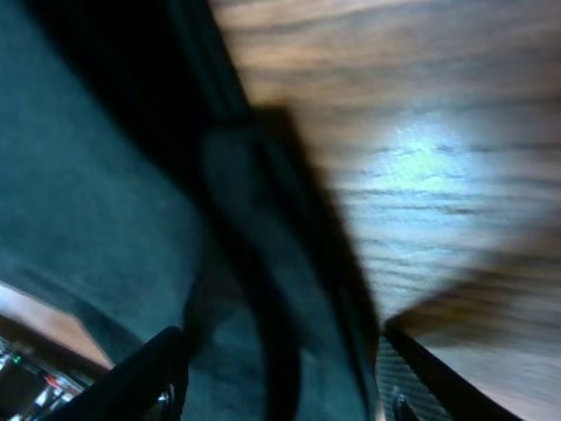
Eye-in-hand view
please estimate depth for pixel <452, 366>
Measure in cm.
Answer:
The depth of pixel <452, 366> is 9.3 centimeters.
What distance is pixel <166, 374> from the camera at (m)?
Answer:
The depth of pixel <166, 374> is 0.080 meters.
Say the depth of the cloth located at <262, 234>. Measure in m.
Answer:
The depth of the cloth located at <262, 234> is 0.082 meters.
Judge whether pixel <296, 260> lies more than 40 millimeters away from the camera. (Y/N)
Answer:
Y
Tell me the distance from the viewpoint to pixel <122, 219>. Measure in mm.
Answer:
Along the camera's viewing axis, pixel <122, 219> is 101 millimeters out.
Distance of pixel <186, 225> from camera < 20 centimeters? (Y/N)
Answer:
Y
